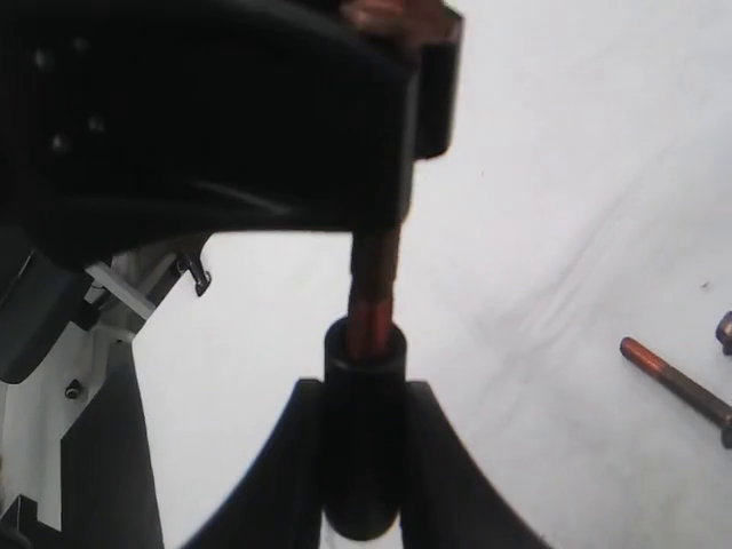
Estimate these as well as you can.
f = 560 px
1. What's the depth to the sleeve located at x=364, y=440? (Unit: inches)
4
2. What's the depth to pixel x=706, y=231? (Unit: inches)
10
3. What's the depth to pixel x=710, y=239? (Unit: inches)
10
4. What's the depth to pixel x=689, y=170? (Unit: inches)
10
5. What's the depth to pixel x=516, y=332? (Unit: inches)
11
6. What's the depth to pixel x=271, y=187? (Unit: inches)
3
